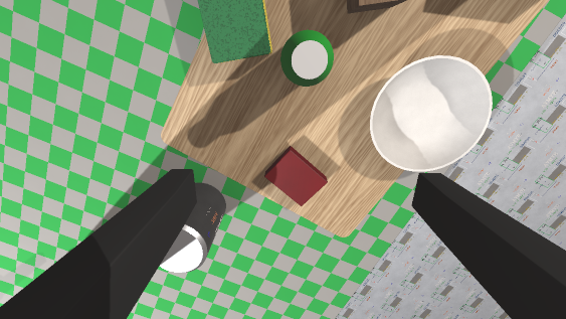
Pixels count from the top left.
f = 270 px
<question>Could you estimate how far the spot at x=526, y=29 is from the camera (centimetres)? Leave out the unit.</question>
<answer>32.3</answer>
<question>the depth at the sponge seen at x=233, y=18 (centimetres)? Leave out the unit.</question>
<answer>29.0</answer>
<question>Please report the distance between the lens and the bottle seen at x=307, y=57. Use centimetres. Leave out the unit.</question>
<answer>22.4</answer>
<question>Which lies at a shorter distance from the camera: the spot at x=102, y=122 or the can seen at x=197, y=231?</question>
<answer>can seen at x=197, y=231</answer>
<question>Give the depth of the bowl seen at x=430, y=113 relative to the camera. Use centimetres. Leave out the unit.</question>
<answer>35.6</answer>
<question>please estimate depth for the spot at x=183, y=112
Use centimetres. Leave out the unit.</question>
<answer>36.8</answer>
